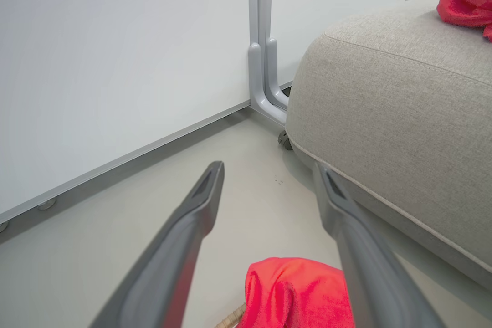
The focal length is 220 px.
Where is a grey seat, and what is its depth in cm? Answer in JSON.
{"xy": [420, 108], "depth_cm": 28.1}
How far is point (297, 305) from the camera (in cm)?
21.9
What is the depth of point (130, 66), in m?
0.415
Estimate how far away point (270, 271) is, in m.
0.242
